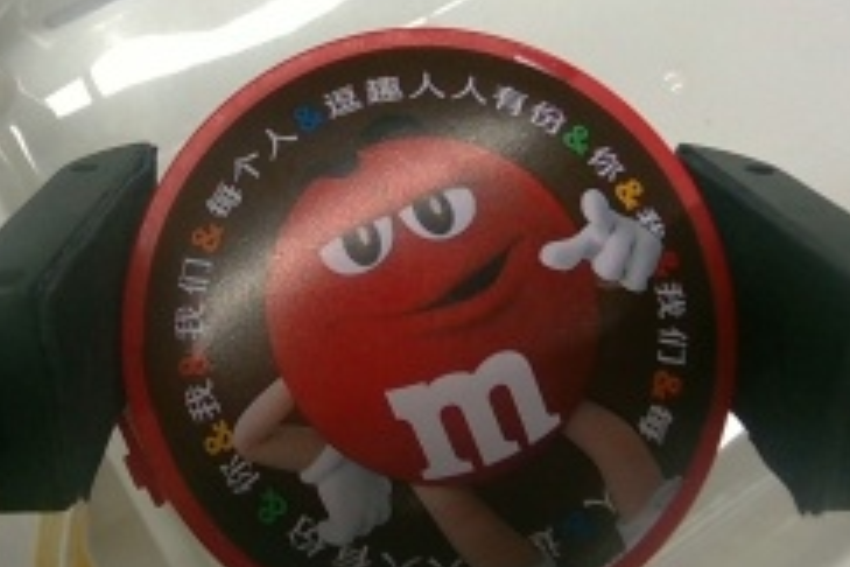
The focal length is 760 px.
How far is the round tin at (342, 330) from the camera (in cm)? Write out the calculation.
Actual size ~ 6.0 cm
Opposite edges: (127, 330), (729, 330)
Size in pixels = 729 - 127 = 602 px
Depth = focal length * actual size / size in pixels = 760 * 6.0 / 602 = 7.6 cm
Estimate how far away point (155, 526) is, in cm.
13.4
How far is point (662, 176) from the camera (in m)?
0.08
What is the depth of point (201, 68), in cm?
18.5
